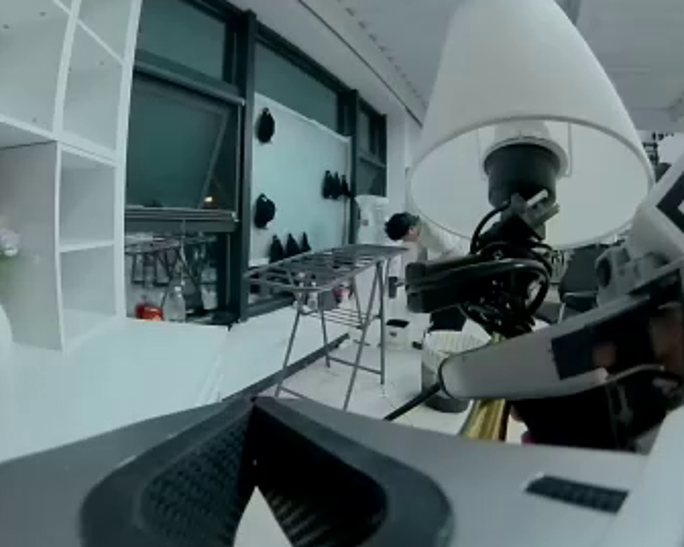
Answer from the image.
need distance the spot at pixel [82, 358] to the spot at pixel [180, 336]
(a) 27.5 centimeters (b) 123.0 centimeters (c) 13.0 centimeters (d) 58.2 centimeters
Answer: a
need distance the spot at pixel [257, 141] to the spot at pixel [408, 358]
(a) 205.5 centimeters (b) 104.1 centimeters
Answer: a
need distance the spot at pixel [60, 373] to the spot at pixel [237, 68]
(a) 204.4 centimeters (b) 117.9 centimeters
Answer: a
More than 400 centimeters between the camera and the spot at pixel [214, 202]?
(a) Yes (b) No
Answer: b
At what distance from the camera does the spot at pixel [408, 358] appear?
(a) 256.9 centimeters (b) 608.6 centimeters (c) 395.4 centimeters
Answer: a
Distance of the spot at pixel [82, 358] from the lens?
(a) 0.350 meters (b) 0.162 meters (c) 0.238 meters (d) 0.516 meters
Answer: d
